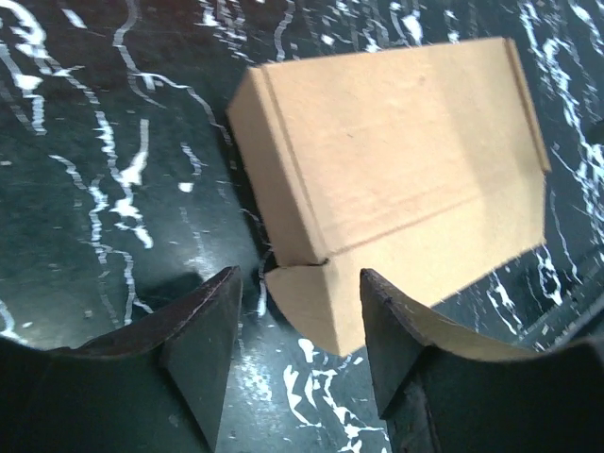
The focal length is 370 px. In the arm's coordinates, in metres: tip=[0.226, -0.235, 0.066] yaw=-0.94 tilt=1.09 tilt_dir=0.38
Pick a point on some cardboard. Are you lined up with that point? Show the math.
Cardboard: pixel (397, 162)
Going straight down, the gripper lands at: (254, 281)
Offset right in the picture ≈ 0.056 m
Offset up in the picture ≈ 0.060 m
Picture right, in the arm's axes = (cos(yaw), sin(yaw)) = (cos(-0.94), sin(-0.94)) = (0.590, -0.808)
Picture up, in the arm's axes = (-sin(yaw), cos(yaw)) = (0.808, 0.590)
Move = offset right · picture right + offset up · picture up = 0.056 · (0.590, -0.808) + 0.060 · (0.808, 0.590) = (0.082, -0.010) m
New position = tip + move = (0.226, -0.235) + (0.082, -0.010) = (0.308, -0.245) m
Distance to move = √(0.082² + (-0.010)²) = 0.083 m
Lined up (within 0.02 m)? 0.083 ≥ 0.02, so no
